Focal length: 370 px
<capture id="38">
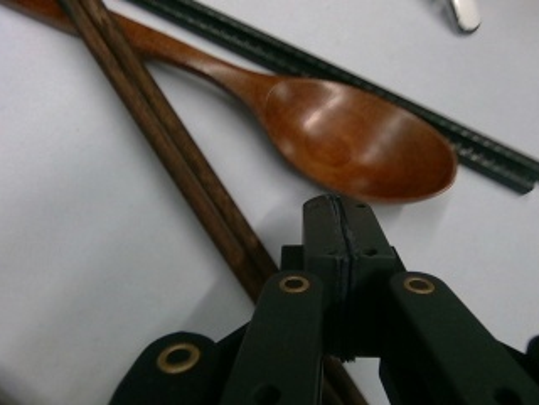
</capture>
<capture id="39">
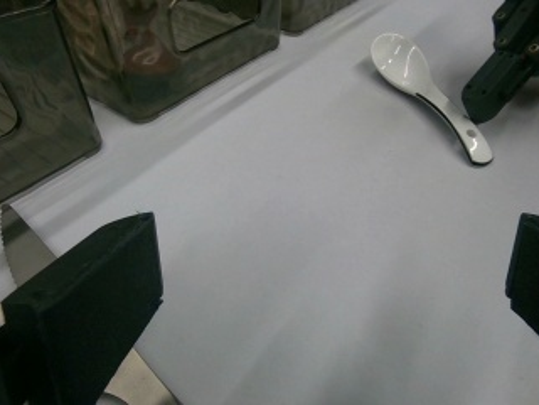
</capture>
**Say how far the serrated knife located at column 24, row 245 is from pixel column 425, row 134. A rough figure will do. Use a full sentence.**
The distance of the serrated knife located at column 24, row 245 from pixel column 425, row 134 is about 23 centimetres.

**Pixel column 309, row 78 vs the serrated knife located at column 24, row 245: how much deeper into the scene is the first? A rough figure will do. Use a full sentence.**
The camera's distance to pixel column 309, row 78 is greater than its distance to the serrated knife located at column 24, row 245 by 11 centimetres.

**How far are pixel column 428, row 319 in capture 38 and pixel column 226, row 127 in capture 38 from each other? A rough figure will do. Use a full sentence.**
distance from pixel column 428, row 319 in capture 38 to pixel column 226, row 127 in capture 38 is roughly 9 centimetres

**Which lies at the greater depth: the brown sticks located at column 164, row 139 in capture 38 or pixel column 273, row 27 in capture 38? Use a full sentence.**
Of the brown sticks located at column 164, row 139 in capture 38 and pixel column 273, row 27 in capture 38, the one sitting further away is pixel column 273, row 27 in capture 38.

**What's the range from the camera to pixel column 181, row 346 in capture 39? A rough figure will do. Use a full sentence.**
Relative to the camera, pixel column 181, row 346 in capture 39 sits at a depth of 14 centimetres.

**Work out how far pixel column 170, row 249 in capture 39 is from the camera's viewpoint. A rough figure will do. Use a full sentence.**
From the lens, pixel column 170, row 249 in capture 39 is about 17 centimetres away.

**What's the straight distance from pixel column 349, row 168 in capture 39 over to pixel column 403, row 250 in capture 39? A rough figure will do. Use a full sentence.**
Measured in 3D, the distance from pixel column 349, row 168 in capture 39 to pixel column 403, row 250 in capture 39 is 6 centimetres.

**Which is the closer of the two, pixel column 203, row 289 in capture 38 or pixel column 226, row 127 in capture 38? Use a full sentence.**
In the comparison between pixel column 203, row 289 in capture 38 and pixel column 226, row 127 in capture 38, the closer to the camera is pixel column 203, row 289 in capture 38.

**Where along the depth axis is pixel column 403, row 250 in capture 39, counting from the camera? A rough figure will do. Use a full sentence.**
Measured from the camera, pixel column 403, row 250 in capture 39 is 17 centimetres away.

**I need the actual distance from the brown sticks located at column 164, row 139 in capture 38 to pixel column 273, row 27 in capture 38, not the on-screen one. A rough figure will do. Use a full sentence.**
The 3D distance between the brown sticks located at column 164, row 139 in capture 38 and pixel column 273, row 27 in capture 38 comes to 7 centimetres.

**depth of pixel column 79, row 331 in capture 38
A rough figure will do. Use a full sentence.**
Measured from the camera, pixel column 79, row 331 in capture 38 is 10 centimetres away.

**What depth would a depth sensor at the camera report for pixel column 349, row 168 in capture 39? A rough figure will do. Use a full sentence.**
The range from the camera to pixel column 349, row 168 in capture 39 is 21 centimetres.

